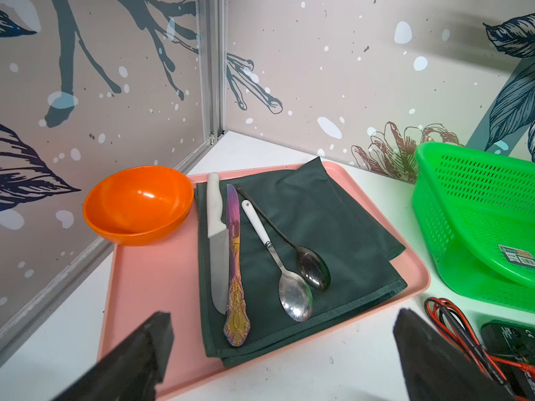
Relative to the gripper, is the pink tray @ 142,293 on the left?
yes

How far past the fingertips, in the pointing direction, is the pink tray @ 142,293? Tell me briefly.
113 mm or so.

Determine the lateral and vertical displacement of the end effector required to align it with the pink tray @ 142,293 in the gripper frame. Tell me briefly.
The gripper should go 151 mm left and 121 mm down.

